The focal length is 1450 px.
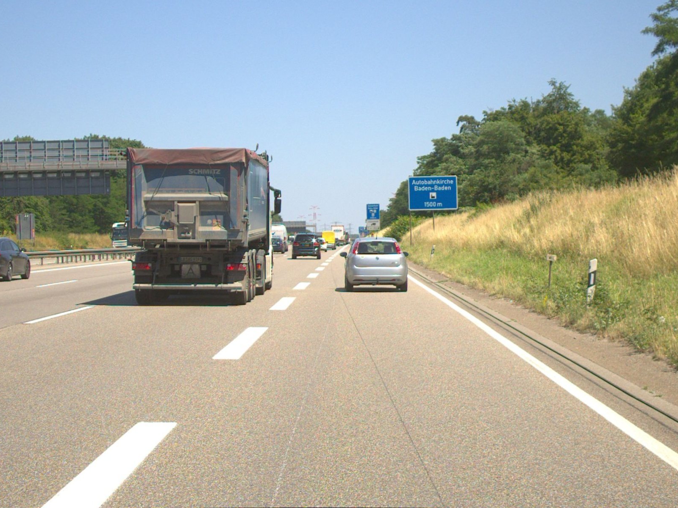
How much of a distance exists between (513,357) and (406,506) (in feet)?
32.8

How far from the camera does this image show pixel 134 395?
1361 centimetres

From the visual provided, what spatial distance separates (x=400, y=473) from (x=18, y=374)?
7.29 meters

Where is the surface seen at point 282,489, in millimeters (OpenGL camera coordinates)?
(-344, -1412, -8749)

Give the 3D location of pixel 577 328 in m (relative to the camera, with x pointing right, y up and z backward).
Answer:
(3.80, -1.17, -23.21)

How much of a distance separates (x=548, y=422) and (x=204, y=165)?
18.0 meters

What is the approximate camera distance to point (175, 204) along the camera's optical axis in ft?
95.9

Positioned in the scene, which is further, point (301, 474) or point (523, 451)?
point (523, 451)

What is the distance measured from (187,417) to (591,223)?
27644mm

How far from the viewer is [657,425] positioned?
458 inches

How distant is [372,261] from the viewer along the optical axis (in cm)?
3775

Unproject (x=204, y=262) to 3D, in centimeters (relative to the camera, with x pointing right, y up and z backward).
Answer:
(-277, -17, -2996)

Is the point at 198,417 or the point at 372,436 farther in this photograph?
the point at 198,417

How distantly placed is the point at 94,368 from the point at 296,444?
245 inches

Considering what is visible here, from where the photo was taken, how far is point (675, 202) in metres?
31.9

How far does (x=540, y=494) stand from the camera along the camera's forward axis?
339 inches

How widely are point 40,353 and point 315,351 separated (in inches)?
137

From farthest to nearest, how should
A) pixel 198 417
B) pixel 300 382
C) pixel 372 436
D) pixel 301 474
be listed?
1. pixel 300 382
2. pixel 198 417
3. pixel 372 436
4. pixel 301 474

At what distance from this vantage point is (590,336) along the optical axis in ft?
69.1

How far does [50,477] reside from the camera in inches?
361

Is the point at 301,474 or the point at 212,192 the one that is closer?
the point at 301,474

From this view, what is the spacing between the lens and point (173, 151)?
2916 centimetres

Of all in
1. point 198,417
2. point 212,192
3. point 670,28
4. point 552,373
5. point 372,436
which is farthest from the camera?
point 670,28
